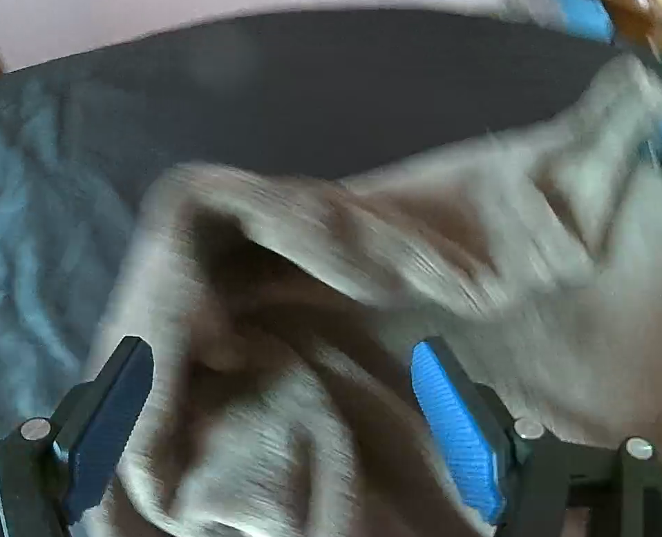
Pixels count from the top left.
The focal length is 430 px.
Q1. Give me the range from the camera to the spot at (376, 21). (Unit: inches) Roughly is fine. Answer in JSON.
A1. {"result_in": 15}

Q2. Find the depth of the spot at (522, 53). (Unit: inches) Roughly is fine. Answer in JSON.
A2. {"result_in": 14}

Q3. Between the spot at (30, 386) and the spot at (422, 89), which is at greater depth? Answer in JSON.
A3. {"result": "spot at (422, 89)"}

